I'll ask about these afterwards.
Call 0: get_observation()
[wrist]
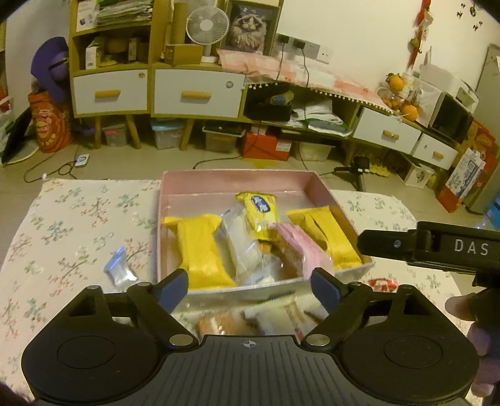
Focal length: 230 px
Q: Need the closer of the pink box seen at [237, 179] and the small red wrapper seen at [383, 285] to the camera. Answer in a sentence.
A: Between the pink box seen at [237, 179] and the small red wrapper seen at [383, 285], the one closer to the camera is the small red wrapper.
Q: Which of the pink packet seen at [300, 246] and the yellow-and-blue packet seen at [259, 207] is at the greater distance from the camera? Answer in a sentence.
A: Between the pink packet seen at [300, 246] and the yellow-and-blue packet seen at [259, 207], the one lying at greater depth is the yellow-and-blue packet.
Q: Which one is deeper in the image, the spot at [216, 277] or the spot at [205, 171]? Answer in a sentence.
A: From the camera's viewpoint, the farther of the spot at [205, 171] and the spot at [216, 277] is the spot at [205, 171].
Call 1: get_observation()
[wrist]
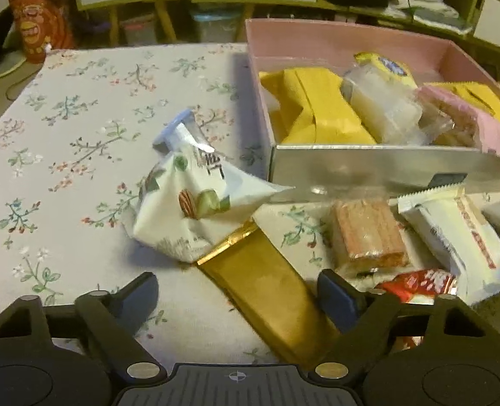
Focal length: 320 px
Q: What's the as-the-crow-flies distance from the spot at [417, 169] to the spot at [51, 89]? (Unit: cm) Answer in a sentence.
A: As the crow flies, the spot at [417, 169] to the spot at [51, 89] is 34.7 cm.
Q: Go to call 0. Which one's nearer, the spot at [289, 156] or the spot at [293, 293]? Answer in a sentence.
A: Of the two, the spot at [289, 156] and the spot at [293, 293], the one nearest the camera is the spot at [293, 293].
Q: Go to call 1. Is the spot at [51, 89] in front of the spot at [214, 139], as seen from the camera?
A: no
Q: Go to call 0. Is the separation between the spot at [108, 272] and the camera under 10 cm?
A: no
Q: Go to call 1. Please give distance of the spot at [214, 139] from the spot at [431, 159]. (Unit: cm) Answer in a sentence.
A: The distance of the spot at [214, 139] from the spot at [431, 159] is about 15.2 cm.
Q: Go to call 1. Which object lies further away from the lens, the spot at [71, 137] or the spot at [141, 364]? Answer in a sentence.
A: Of the spot at [71, 137] and the spot at [141, 364], the one with the larger depth is the spot at [71, 137].
